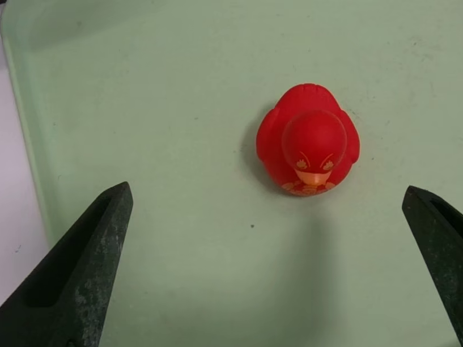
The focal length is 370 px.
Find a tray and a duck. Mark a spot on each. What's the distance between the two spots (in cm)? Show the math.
Tray: pixel (442, 85), depth ≈ 19.3 cm
Duck: pixel (308, 147), depth ≈ 14.0 cm
Difference in the image plane ≈ 9.2 cm
Depth difference = 19.3 − 14.0 = 5.3 cm
Straight-line distance = √(difference in the image plane² + depth difference²) = √(9.2² + 5.3²) = 10.6 cm
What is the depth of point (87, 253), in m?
0.09
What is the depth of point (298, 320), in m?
0.16
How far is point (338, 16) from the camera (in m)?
0.21
